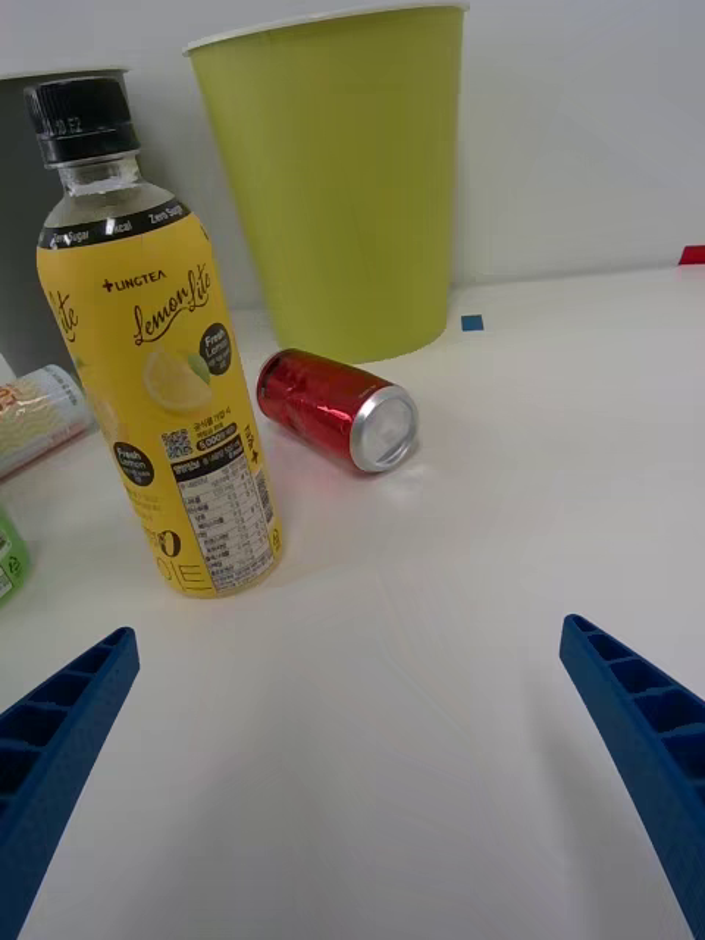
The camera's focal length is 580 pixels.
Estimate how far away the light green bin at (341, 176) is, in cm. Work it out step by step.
Actual span: about 22.9 cm
Edges: (323, 16), (369, 361)
Span in the image = sqrt((369 - 323)^2 + (361 - 16)^2) = 348 px
Distance = focal length * actual span / span in the image = 580 * 22.9 / 348 = 38.2 cm
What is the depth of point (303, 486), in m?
0.342
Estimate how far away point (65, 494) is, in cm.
36.9
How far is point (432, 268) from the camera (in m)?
0.460
